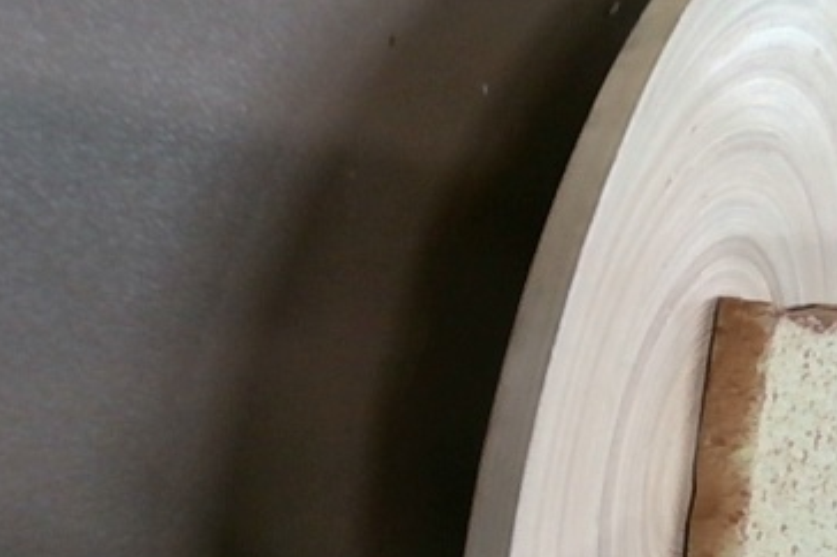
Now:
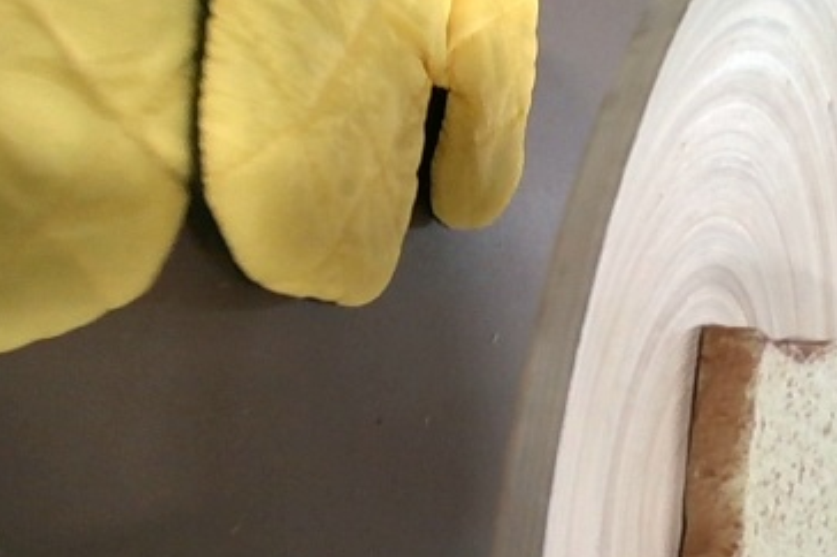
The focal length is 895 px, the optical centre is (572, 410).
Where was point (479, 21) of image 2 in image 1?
out of view
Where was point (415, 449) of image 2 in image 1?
[462, 122]
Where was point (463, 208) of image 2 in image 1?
out of view
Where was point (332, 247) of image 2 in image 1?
out of view
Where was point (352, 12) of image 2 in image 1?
out of view
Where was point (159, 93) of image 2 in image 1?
out of view
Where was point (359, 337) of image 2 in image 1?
out of view
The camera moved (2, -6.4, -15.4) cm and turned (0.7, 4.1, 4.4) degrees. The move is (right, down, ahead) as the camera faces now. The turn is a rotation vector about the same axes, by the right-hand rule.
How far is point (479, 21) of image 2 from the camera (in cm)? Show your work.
Match in image 1: out of view, so can't triangulate
Depth ≈ 27.8 cm
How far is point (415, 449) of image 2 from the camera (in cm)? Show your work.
Match in image 1: (462, 122)
Lens distortion: small
Corrected for the turn = (462, 122) rotated by (-0.7, -4.1, -4.4) degrees = (375, 142)
Shift in y = 142 - 449 = -307 px
Pixels from centre = 142 - 410 = -268 px
Depth = (focal length · move down - pixels from centre · move ahead) / shift = (895 · (-6.4) - (-268) · (-15.4)) / (-307) = (-5728 - 4127.2) / (-307) = -9855.2 / (-307) = 32.1 cm
